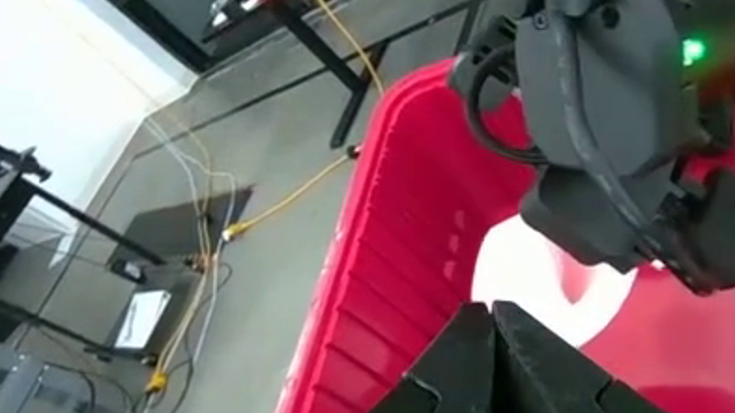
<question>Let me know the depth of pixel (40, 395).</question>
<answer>Around 119 in.</answer>
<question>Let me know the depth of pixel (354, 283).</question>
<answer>Around 20 in.</answer>
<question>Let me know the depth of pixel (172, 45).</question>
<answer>Around 224 in.</answer>
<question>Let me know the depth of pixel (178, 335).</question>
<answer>Around 128 in.</answer>
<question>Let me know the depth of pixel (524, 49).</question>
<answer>Around 9 in.</answer>
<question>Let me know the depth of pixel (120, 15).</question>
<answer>Around 217 in.</answer>
